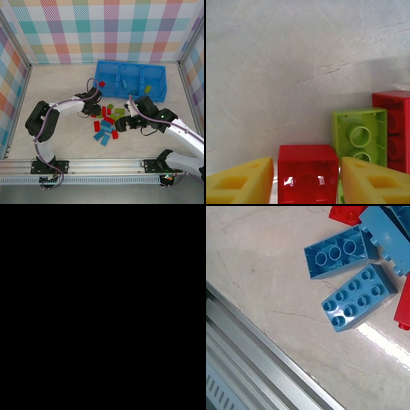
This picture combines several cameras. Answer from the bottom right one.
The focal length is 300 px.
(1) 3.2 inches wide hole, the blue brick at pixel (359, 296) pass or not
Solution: yes
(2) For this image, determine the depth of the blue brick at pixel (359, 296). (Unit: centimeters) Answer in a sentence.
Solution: From the viewpoint of this photo, the blue brick at pixel (359, 296) is 25.9 centimeters away.
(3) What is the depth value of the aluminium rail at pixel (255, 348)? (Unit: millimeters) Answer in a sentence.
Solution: The aluminium rail at pixel (255, 348) lies at roughly 354 millimeters from the camera.
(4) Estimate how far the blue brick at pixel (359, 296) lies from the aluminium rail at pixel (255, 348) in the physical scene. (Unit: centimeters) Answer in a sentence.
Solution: The straight-line distance between the aluminium rail at pixel (255, 348) and the blue brick at pixel (359, 296) is 16.5 centimeters.
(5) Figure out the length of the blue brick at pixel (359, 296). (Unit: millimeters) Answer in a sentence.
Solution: The physical length of the blue brick at pixel (359, 296) comes to roughly 66 millimeters.
